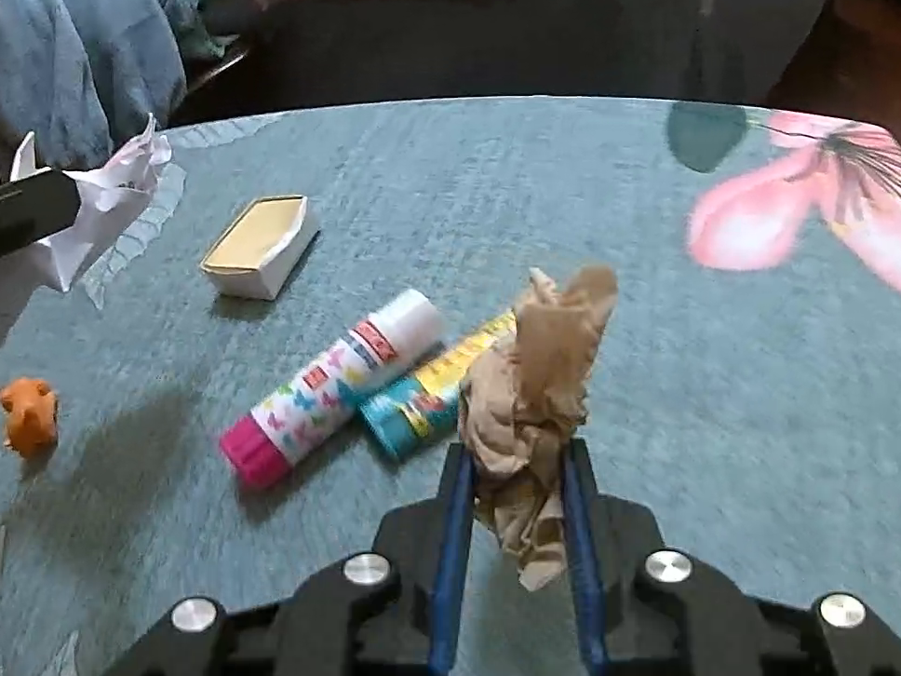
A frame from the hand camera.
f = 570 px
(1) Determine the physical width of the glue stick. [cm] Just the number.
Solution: 2.2
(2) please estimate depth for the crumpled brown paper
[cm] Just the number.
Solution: 10.9
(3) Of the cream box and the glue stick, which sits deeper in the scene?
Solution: cream box
